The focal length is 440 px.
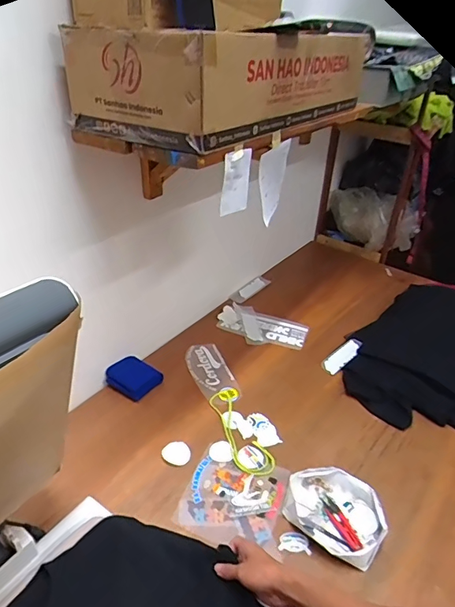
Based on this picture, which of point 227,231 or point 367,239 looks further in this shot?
point 367,239

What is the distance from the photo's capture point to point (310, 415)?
1.173 meters

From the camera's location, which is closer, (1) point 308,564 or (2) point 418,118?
(1) point 308,564

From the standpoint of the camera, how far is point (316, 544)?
815mm

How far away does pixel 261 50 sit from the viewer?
25.86 inches

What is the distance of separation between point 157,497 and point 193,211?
2.910 ft

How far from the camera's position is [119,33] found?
0.620 m

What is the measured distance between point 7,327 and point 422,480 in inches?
35.60

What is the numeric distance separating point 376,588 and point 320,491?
0.189 m

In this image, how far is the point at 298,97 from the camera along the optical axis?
80.9 centimetres

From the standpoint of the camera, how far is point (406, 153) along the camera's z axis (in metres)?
1.543

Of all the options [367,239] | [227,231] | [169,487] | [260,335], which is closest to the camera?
[169,487]

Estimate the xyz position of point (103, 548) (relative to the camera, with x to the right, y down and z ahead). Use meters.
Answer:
(-0.200, 0.393, 0.700)

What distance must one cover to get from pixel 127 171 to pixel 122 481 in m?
0.735

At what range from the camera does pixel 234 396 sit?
1.122 m

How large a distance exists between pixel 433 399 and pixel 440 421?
5.8 centimetres

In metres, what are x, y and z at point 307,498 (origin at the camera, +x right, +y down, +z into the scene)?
(0.163, 0.398, 0.890)

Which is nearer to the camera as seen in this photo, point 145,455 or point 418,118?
point 145,455

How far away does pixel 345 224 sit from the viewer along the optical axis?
1810 millimetres

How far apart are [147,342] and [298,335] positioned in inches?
18.23

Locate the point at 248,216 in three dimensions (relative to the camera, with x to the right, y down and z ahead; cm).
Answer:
(7.2, -29.5, 147.8)

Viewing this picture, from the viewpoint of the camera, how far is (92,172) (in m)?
1.076

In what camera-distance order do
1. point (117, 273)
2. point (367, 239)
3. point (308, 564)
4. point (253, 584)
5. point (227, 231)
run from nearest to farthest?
point (253, 584)
point (308, 564)
point (117, 273)
point (227, 231)
point (367, 239)
